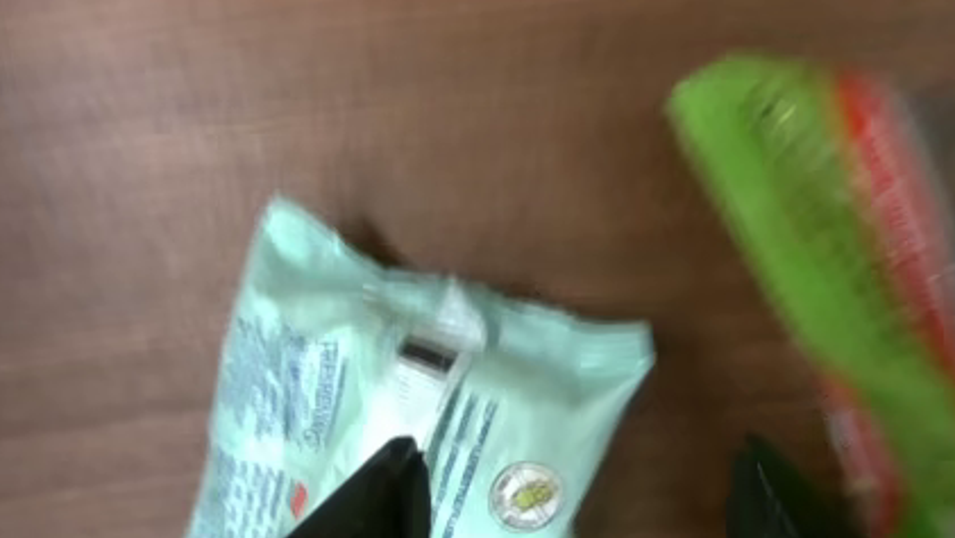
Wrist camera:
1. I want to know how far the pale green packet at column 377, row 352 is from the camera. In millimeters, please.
132 mm.
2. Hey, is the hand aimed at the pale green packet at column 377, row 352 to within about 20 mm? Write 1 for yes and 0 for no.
0
